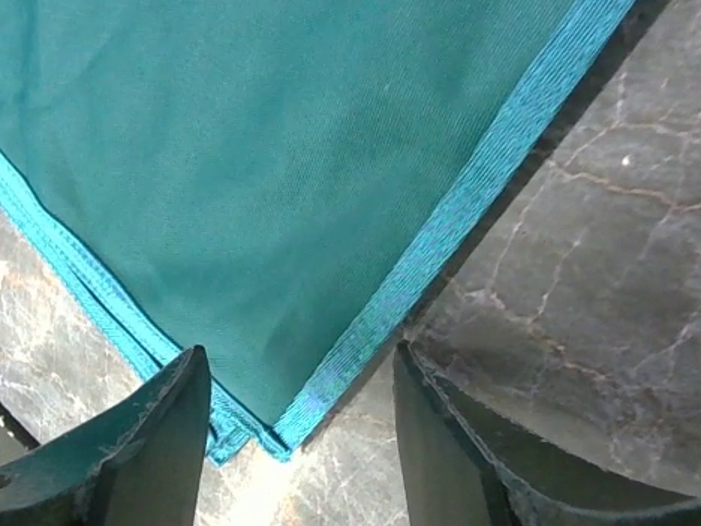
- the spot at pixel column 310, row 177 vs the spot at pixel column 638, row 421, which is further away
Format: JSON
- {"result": "spot at pixel column 310, row 177"}
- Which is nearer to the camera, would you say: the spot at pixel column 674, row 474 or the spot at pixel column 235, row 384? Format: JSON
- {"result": "spot at pixel column 674, row 474"}
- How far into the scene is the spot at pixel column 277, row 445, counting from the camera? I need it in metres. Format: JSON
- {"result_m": 0.175}
